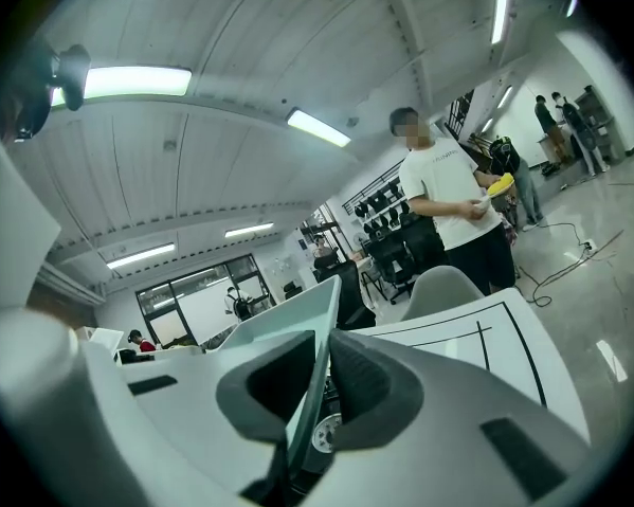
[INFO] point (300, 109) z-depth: 1.255 meters
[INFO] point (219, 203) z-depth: 2.480 meters
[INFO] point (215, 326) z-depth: 3.537 meters
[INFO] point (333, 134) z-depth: 1.813 meters
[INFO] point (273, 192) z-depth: 3.065 meters
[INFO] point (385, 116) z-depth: 2.212 meters
